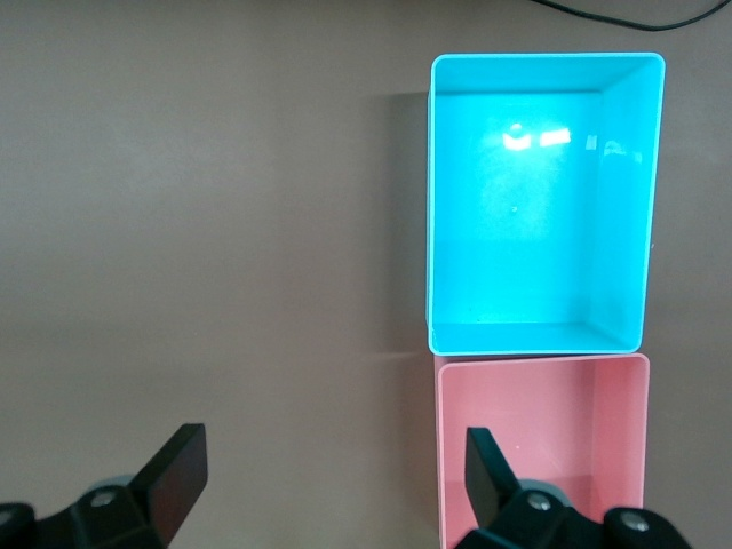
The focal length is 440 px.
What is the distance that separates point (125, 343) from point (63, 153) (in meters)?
0.26

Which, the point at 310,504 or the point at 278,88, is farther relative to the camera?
the point at 310,504

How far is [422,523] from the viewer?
0.64 m

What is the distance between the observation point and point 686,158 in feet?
1.84

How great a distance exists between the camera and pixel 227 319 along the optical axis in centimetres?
59.5

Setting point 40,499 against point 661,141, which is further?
point 40,499

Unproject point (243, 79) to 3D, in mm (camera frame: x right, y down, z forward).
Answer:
(-157, -246, 550)

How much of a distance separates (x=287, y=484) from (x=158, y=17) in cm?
63.9

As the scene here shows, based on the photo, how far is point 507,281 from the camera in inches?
23.06

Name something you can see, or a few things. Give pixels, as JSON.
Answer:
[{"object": "blue bin", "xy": [432, 206]}, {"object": "pink bin", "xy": [543, 365]}]

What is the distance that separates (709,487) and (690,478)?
1.23 inches

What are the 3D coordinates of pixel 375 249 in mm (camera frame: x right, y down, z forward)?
(9, -35, 581)

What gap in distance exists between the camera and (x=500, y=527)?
9.5cm

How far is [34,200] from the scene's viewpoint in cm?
57.3

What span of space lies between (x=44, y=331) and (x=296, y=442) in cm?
37.7

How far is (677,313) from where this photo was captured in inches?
23.24

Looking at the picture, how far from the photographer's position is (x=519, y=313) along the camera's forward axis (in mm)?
591

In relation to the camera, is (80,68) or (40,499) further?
(40,499)
